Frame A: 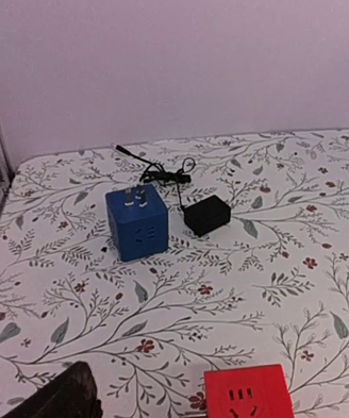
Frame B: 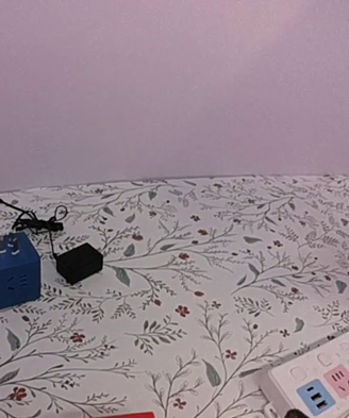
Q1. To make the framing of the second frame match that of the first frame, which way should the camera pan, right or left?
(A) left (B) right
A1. (A) left

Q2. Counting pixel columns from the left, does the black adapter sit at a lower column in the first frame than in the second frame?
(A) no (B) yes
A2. (A) no

